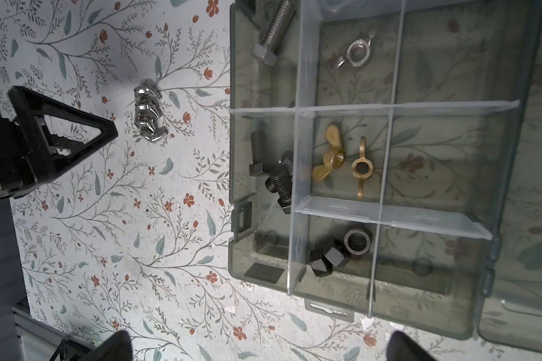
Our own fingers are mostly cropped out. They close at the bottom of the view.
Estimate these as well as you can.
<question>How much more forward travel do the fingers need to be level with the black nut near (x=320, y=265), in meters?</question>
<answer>Approximately 0.12 meters.</answer>
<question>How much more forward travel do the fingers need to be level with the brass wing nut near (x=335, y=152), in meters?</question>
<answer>Approximately 0.15 meters.</answer>
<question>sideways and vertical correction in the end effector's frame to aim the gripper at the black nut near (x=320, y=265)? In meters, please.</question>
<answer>The gripper should go 0.06 meters right and 0.07 meters down.</answer>
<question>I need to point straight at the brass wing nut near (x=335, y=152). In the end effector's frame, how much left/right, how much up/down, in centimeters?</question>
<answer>It's 7 centimeters right and 2 centimeters up.</answer>
